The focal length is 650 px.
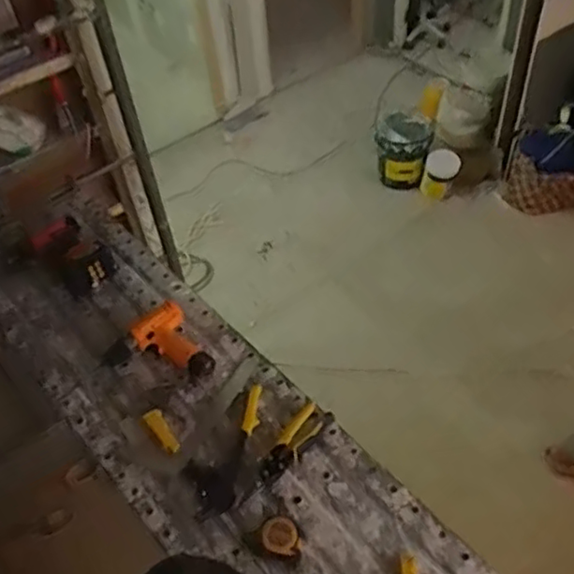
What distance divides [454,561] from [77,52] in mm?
1376

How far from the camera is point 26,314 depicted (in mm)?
1510

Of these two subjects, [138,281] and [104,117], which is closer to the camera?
[138,281]

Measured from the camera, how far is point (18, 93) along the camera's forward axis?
63.04 inches

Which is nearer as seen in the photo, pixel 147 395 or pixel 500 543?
pixel 147 395

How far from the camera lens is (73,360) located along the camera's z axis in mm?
1477

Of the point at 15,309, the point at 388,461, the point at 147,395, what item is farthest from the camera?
the point at 388,461

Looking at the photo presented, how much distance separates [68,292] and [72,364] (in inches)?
7.11

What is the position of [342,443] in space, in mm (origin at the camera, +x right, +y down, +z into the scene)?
(102, 288, 1190)

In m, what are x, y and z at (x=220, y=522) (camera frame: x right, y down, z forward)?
(-0.115, 0.406, 1.111)

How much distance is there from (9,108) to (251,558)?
1.26 m

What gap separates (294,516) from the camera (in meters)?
1.12

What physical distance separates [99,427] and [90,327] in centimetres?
33.2

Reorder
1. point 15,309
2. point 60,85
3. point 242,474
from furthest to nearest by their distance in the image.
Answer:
point 60,85 → point 15,309 → point 242,474

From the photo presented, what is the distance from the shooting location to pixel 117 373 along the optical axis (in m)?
1.33

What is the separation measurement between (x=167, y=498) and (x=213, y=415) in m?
0.17

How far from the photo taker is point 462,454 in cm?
266.4

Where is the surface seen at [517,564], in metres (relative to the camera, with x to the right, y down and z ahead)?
(0.940, 1.131, 2.609)

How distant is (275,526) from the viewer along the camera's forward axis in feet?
3.45

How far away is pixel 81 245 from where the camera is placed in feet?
5.04

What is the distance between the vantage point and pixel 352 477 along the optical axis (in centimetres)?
115.3

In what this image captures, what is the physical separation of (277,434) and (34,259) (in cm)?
74.3

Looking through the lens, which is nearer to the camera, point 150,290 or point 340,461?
point 340,461
